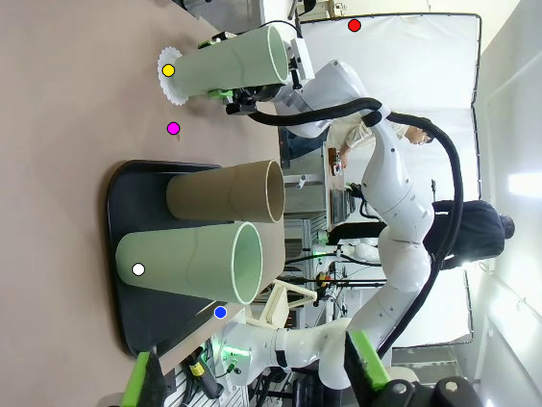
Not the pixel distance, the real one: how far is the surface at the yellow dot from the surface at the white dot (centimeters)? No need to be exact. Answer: 31 cm
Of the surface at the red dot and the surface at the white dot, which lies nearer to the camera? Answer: The surface at the white dot
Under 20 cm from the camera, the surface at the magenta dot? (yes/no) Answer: No
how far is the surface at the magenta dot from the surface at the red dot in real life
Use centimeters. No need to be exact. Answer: 257 cm
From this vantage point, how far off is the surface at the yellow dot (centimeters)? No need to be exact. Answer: 50 cm
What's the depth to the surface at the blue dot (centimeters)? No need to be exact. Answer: 65 cm
